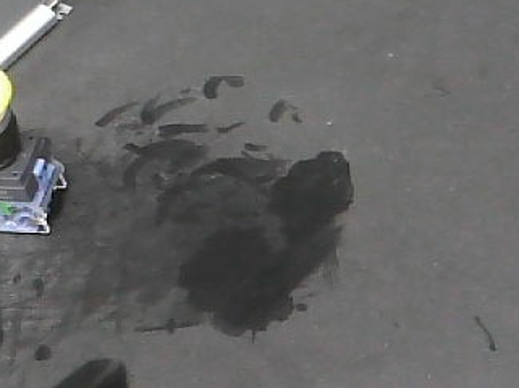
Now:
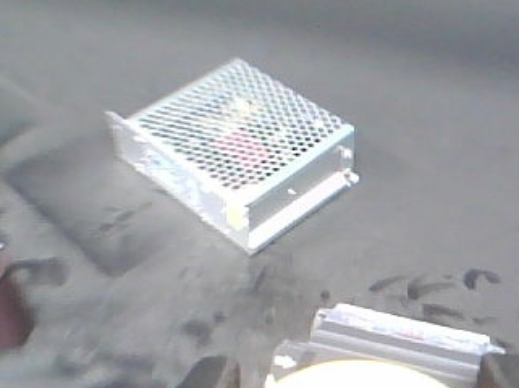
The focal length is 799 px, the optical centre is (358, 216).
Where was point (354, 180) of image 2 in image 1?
[66, 11]
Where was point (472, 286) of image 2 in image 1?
[214, 96]
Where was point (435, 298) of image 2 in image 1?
[173, 117]
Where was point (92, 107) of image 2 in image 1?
out of view
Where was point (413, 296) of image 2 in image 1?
[147, 121]
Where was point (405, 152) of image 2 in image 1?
out of view
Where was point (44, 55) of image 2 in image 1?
out of view
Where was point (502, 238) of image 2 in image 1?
[241, 38]
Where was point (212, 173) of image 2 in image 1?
out of view
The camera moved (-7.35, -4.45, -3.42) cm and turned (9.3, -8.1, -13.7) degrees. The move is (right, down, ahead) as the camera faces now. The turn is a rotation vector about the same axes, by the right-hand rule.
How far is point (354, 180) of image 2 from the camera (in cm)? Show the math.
Same point in image 1: (66, 11)
Lens distortion: small
With the camera's turn undone = (66, 11) rotated by (-9.3, 8.1, 13.7) degrees = (232, 103)
Parallax in x = 232 - 354 = -122 px
Pixels from centre = 232 - 358 = -126 px
Depth = (focal length * move right - pixels from centre * move ahead) / parallax = (799 * (-7.35) - (-126) * (-3.42)) / (-122) = (-5872.65 - 430.92) / (-122) = -6303.57 / (-122) = 51.7 cm
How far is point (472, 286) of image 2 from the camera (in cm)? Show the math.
Same point in image 1: (214, 96)
Lens distortion: small
With the camera's turn undone = (214, 96) rotated by (-9.3, 8.1, 13.7) degrees = (345, 210)
Parallax in x = 345 - 472 = -127 px
Pixels from centre = 345 - 358 = -13 px
Depth = (focal length * move right - pixels from centre * move ahead) / parallax = (799 * (-7.35) - (-13) * (-3.42)) / (-127) = (-5872.65 - 44.46) / (-127) = -5917.11 / (-127) = 46.6 cm
